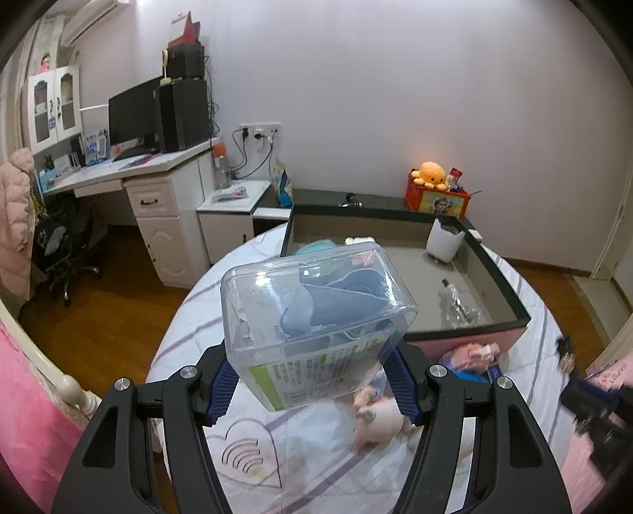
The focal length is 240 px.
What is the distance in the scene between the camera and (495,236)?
1.407 m

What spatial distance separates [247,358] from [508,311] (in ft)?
0.987

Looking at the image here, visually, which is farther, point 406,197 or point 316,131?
point 406,197

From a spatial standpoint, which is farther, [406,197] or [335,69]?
[406,197]

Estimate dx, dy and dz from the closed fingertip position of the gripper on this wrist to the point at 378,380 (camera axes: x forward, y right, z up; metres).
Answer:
(0.034, 0.051, -0.057)

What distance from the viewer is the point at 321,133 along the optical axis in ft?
3.929

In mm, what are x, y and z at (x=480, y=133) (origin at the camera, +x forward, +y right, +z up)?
(1040, 997, 747)

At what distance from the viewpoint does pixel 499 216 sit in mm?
1319

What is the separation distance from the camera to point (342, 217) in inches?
14.69

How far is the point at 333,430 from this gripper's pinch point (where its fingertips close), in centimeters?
11.3

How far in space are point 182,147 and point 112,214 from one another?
1.418m

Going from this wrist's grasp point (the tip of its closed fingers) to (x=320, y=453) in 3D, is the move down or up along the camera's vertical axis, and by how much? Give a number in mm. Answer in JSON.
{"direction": "down", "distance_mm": 118}

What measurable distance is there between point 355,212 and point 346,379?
30.3cm

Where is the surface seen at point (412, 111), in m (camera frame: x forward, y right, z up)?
(1.056, 0.545, 0.801)

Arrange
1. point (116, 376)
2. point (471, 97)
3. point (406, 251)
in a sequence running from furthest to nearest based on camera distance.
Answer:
point (471, 97) > point (116, 376) > point (406, 251)

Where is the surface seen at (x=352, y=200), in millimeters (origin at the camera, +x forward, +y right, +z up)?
(1215, 213, 306)

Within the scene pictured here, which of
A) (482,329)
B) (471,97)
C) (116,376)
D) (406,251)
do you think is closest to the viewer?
(482,329)

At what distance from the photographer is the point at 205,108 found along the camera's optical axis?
1.055 metres

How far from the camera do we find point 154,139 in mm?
1144

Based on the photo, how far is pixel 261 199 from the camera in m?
1.235

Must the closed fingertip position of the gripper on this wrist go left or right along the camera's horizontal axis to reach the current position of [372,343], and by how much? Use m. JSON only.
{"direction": "right", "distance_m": 0.021}

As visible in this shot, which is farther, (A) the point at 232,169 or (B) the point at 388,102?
(A) the point at 232,169

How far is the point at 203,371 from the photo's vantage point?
0.076m

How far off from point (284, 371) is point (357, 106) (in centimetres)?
134.4

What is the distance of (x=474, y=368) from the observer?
0.168m

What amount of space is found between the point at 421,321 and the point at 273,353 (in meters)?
0.239

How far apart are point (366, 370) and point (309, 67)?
1.372 meters
